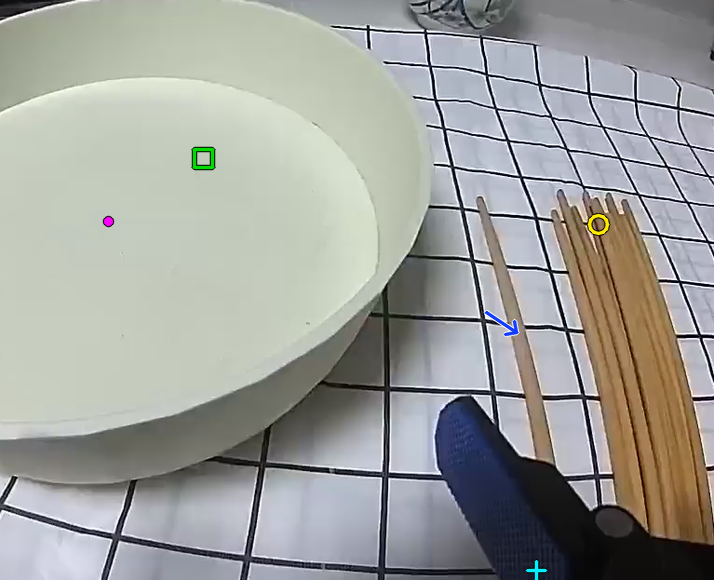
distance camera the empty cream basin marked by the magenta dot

24.9 cm.

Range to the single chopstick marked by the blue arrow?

26.7 cm.

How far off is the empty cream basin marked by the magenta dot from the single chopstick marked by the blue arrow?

20.2 cm.

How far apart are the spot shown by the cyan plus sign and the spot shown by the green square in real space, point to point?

26.3 cm.

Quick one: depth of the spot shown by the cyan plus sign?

7.5 cm.

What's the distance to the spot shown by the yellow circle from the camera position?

32.3 cm.

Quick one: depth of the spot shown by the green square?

28.7 cm.

